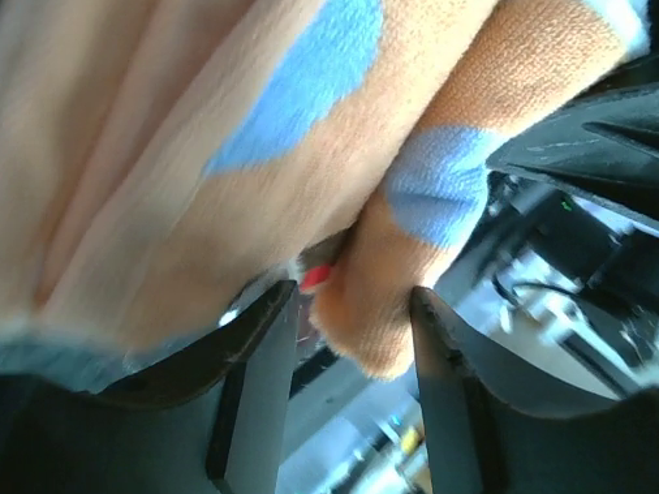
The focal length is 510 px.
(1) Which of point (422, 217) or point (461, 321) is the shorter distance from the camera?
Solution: point (461, 321)
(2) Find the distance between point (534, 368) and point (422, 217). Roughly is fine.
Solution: roughly 65 mm
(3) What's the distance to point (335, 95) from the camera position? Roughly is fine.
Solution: roughly 96 mm
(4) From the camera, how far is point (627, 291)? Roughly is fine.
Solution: roughly 408 mm
